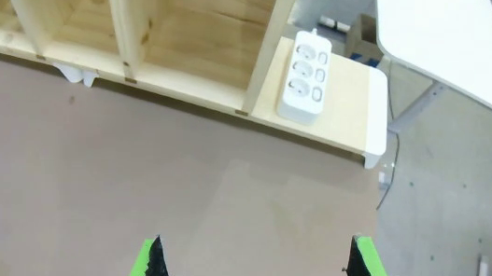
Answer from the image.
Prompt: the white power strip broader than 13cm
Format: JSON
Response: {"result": false}

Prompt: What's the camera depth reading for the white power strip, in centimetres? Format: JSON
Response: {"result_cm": 55.4}

